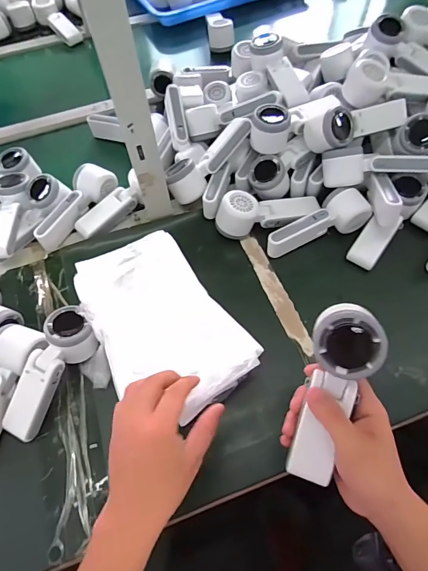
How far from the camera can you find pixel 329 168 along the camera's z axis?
57.3 cm

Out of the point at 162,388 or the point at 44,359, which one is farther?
the point at 44,359

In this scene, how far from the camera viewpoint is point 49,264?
0.572 m

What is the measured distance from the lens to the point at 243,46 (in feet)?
2.277

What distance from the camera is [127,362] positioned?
0.449 m

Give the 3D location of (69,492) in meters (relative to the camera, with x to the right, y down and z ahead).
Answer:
(-0.164, 0.234, 0.420)

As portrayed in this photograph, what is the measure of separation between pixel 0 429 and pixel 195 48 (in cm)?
100.2

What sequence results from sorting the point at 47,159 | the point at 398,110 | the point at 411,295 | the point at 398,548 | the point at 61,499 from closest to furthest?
the point at 398,548
the point at 61,499
the point at 411,295
the point at 398,110
the point at 47,159

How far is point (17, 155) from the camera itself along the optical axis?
25.05 inches

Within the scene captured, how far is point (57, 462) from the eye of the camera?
43.9 centimetres

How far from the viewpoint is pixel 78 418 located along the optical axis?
0.461m

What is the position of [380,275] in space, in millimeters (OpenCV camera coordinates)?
(245, -15, 547)

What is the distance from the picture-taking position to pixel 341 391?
0.332 metres

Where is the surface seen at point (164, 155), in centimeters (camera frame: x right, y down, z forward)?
(-8.9, -23.1, 66.1)

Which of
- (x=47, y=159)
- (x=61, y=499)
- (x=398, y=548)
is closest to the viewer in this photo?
(x=398, y=548)

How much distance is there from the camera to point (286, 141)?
0.585 m

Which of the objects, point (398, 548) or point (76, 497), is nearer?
point (398, 548)

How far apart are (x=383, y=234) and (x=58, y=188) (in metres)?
0.509

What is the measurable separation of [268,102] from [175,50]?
62.7 centimetres

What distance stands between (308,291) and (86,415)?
341 mm

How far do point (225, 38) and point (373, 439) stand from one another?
0.932 meters

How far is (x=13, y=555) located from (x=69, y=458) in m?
0.172
